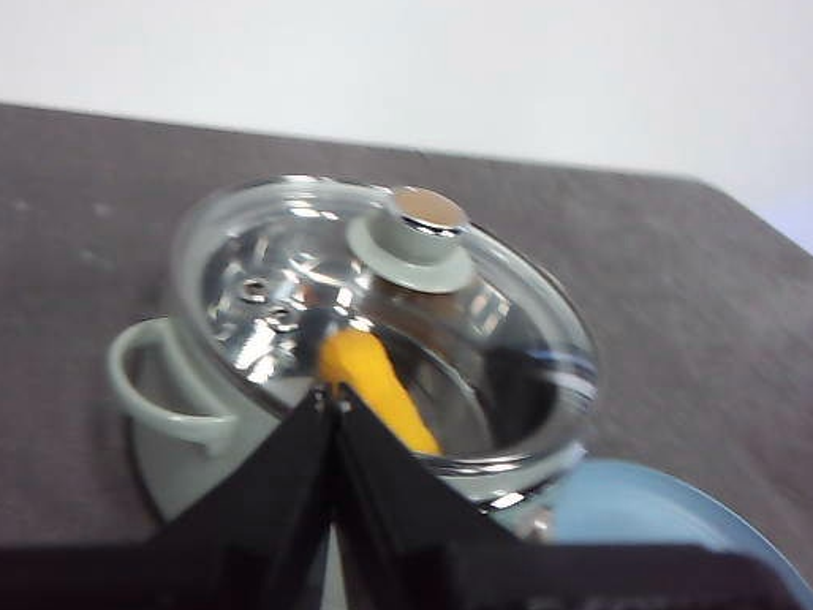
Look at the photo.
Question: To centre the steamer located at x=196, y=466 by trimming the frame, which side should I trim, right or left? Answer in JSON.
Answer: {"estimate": "right"}

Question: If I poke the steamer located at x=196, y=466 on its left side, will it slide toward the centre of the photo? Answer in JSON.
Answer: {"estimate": "yes"}

